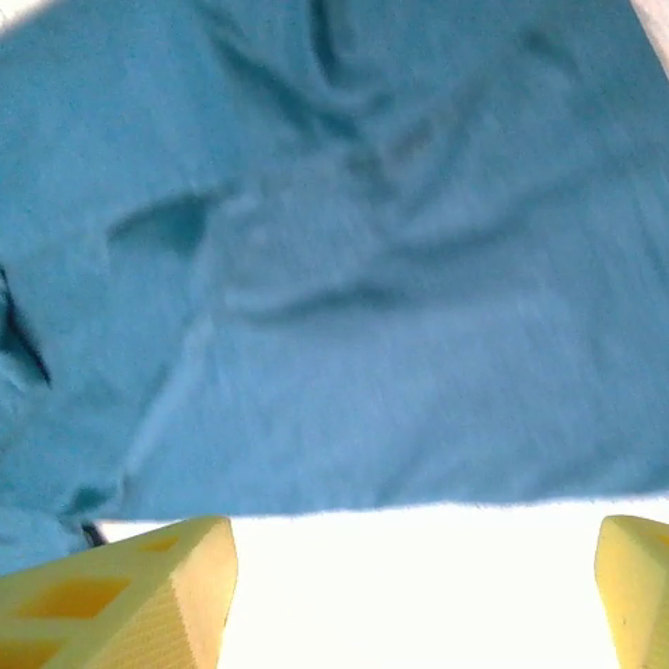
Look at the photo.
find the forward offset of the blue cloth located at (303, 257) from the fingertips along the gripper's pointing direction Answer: The blue cloth lies ahead of the gripper tips, along the gripper axis, by 0.177 metres.
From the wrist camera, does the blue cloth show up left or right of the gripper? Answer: Aligning the TCP with the blue cloth requires a shift to the left.
